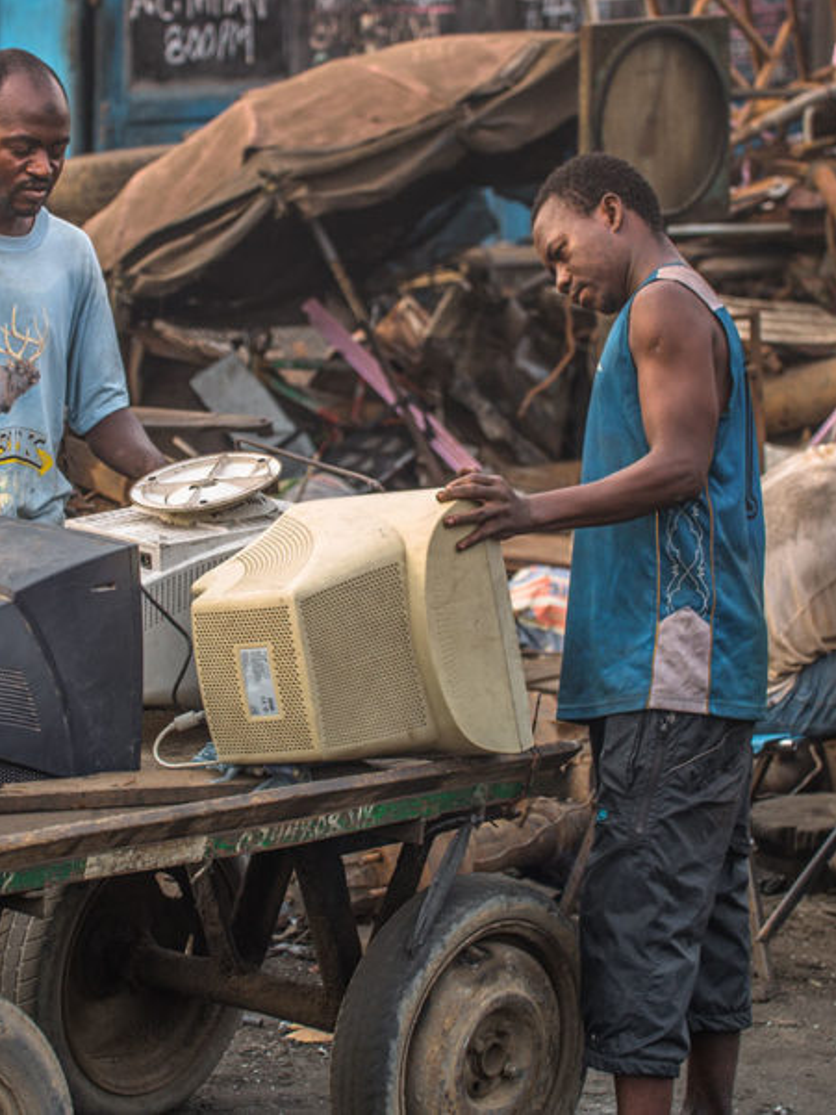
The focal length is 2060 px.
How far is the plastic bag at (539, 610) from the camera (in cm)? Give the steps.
Endpoints: (539, 565), (539, 653)
Real size ~ 30.2 cm
Size in pixels = 653 - 565 = 88 px
Distance from the camera = focal length * real size / size in pixels = 2060 * 30.2 / 88 = 707.0 cm
